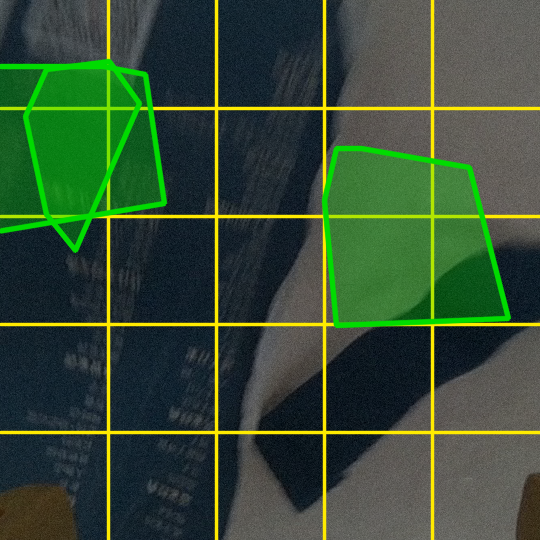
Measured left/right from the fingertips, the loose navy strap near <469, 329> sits 4.6 cm to the right.
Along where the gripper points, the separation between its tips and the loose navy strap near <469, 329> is 7.1 cm.
